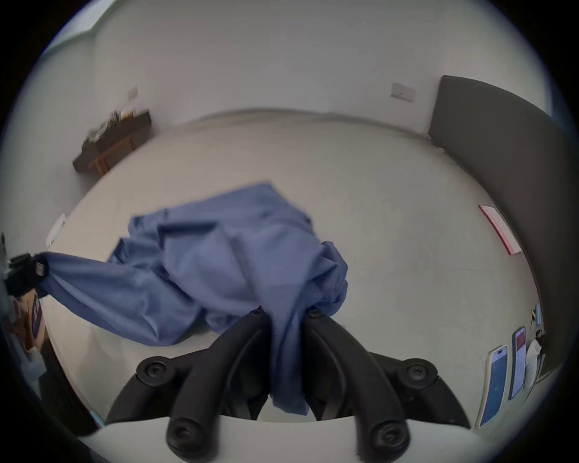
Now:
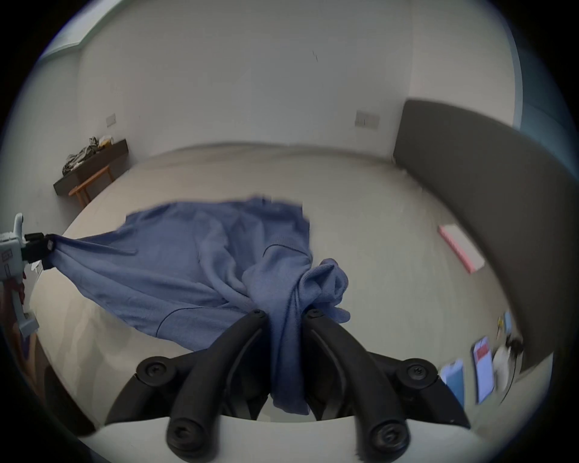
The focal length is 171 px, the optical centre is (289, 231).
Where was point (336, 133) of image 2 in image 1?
[370, 104]
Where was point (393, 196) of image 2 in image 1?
[434, 166]
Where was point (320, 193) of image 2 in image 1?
[360, 153]
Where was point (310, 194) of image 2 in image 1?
[350, 152]
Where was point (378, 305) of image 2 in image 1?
[436, 269]
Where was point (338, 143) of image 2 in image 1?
[372, 114]
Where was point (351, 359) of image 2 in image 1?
on the gripper
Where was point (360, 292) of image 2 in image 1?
[416, 252]
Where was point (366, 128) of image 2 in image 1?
[401, 101]
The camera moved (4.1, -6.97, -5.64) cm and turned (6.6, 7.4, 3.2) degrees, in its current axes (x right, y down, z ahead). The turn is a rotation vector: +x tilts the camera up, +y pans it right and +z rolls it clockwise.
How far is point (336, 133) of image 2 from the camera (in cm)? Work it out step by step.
Same point in image 1: (370, 104)
Lens distortion: too large to triangulate
Depth by eye ≈ 102.6 cm
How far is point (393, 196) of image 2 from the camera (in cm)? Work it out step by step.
Same point in image 1: (434, 166)
Lens distortion: too large to triangulate
Depth by eye ≈ 62.4 cm
